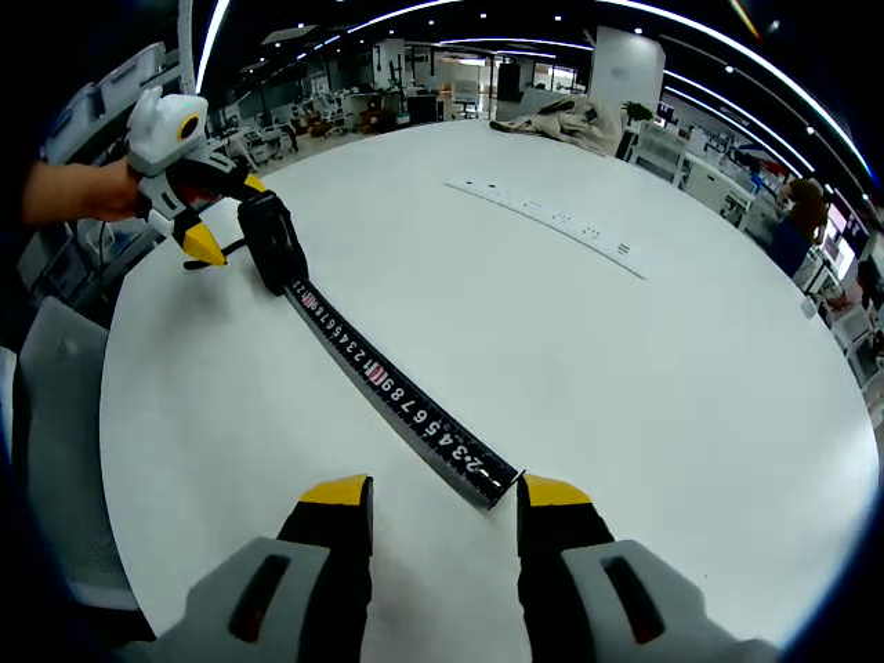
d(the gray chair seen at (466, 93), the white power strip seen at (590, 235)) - 584.2 cm.
